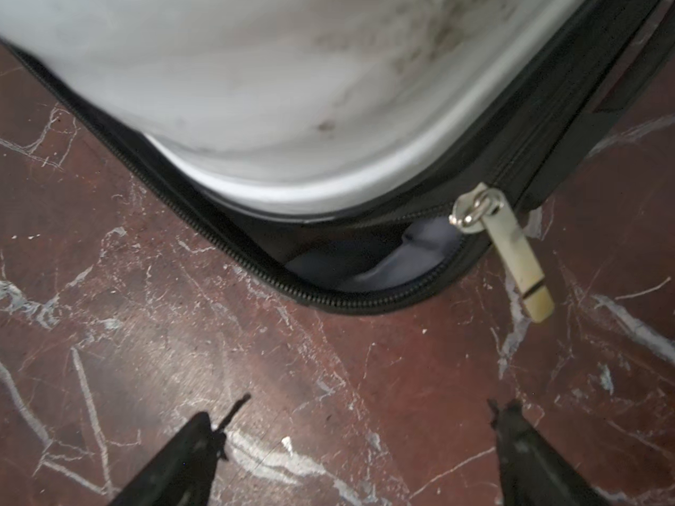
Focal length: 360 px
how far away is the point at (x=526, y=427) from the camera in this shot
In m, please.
The distance from the camera to the point at (x=526, y=427) is 0.084 meters.
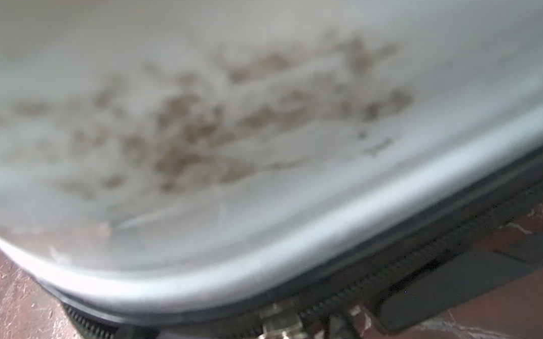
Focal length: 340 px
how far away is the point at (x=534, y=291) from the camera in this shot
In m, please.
The distance from the camera to the point at (x=534, y=291) is 0.205 meters.
